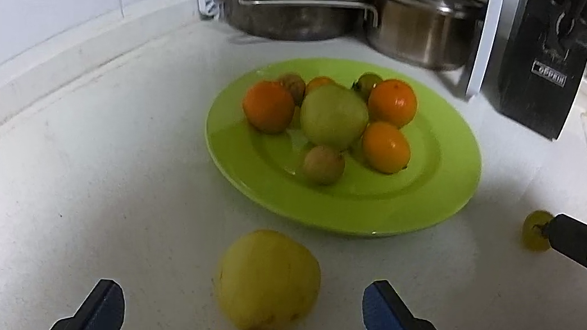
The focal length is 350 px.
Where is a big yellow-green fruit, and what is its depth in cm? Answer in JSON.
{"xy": [268, 282], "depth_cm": 14.1}
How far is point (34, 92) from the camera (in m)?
0.350
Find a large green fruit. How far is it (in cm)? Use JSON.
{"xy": [333, 117], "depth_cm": 22.5}
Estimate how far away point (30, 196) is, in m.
0.245
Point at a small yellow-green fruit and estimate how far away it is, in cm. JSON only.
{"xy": [537, 230], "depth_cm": 17.3}
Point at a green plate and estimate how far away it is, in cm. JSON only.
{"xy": [427, 198], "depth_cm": 20.4}
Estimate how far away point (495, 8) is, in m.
0.220
